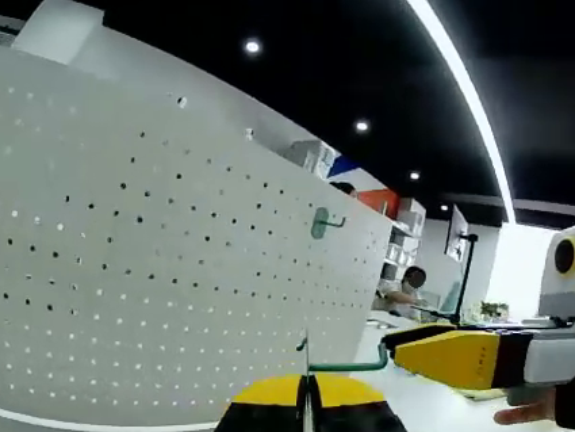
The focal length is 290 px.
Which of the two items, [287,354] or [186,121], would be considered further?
[287,354]

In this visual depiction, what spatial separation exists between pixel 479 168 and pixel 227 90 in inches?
140.11

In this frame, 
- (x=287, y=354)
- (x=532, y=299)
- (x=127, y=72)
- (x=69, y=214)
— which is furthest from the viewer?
(x=532, y=299)

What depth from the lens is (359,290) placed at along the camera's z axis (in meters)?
0.473

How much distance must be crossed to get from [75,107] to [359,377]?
29.80 inches

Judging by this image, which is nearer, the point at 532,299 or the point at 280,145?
the point at 280,145

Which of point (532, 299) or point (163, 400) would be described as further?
point (532, 299)

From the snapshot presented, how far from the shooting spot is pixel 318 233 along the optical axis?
1.303 ft

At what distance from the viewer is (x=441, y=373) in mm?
95

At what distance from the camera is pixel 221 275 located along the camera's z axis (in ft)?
1.013

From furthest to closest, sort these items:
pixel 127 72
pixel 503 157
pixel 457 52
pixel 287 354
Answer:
pixel 503 157, pixel 127 72, pixel 457 52, pixel 287 354

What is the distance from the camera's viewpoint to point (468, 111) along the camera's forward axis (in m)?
2.512

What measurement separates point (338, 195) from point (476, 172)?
430.3 centimetres

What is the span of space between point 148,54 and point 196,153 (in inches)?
111.72

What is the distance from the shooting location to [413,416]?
0.430 meters

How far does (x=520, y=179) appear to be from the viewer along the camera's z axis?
10.550 ft

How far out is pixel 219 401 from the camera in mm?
312

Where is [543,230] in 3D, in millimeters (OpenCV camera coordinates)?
(4944, 159, 3899)

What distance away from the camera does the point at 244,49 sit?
265.4 cm

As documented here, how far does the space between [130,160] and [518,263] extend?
593.8 centimetres

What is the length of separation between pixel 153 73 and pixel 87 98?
2.747 meters

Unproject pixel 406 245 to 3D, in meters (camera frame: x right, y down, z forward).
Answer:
(2.048, 0.491, 4.616)

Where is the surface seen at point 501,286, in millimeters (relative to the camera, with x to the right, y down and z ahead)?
(3959, 1228, 4105)
